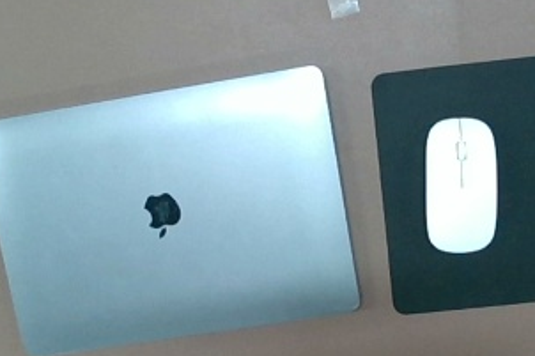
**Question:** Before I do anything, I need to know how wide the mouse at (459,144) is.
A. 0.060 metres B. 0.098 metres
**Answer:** A

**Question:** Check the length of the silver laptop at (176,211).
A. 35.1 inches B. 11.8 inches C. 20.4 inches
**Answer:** B

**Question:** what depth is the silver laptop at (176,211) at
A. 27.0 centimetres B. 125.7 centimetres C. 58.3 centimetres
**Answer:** C

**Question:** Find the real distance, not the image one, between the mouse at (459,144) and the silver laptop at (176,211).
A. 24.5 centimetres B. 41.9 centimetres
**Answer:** A

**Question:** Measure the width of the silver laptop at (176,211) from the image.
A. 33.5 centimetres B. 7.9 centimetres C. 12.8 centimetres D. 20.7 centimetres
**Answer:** D

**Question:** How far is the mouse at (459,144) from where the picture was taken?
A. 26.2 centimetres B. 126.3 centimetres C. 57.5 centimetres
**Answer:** C

